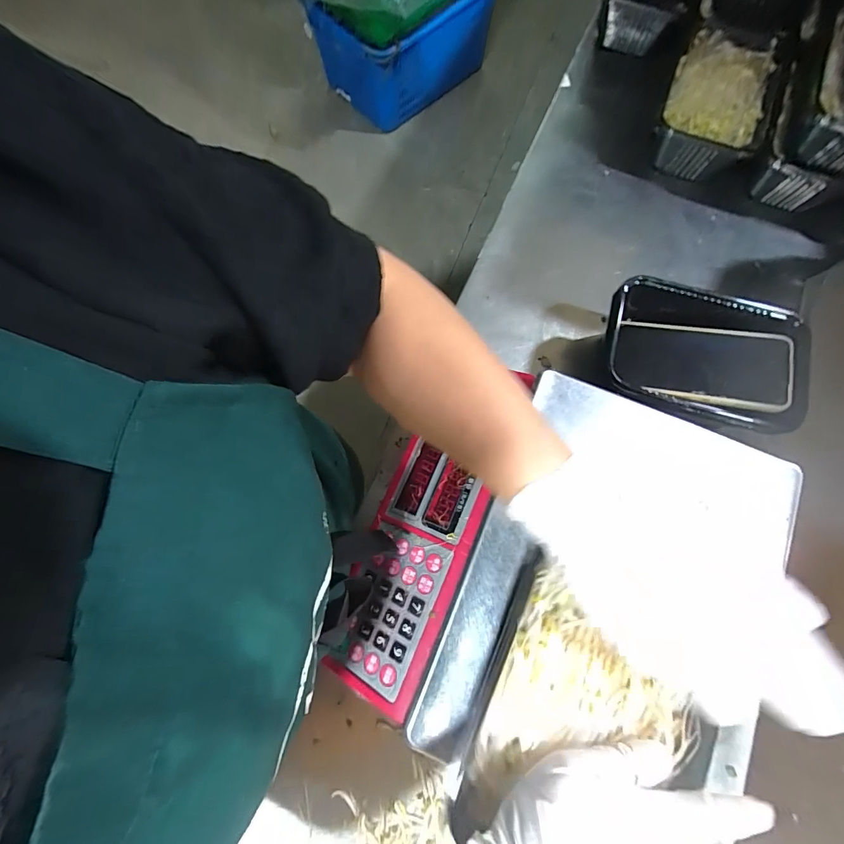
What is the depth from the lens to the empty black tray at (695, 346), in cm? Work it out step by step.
Opposite edges: (605, 334), (809, 381)
True size across the line of sight ≈ 21.5 cm
Apparent size = sqrt((809 - 605)^2 + (381 - 334)^2) = 209 px
Focal length ≈ 410 px
Depth = focal length * true size / apparent size = 410 * 21.5 / 209 = 42.2 cm
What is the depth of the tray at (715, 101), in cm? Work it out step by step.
Opposite edges: (732, 30), (695, 181)
True size across the line of sight ≈ 19.1 cm
Apparent size = sqrt((732 - 695)^2 + (181 - 30)^2) = 155 px
Depth = focal length * true size / apparent size = 410 * 19.1 / 155 = 50.5 cm
